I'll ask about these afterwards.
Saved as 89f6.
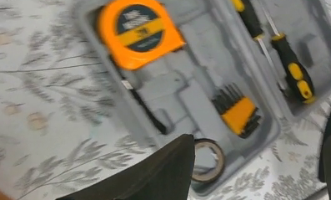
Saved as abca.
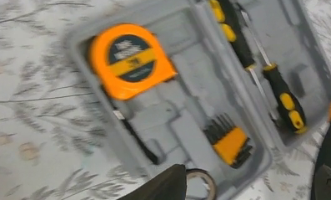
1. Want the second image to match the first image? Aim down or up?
down
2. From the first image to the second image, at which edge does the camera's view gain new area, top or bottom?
top
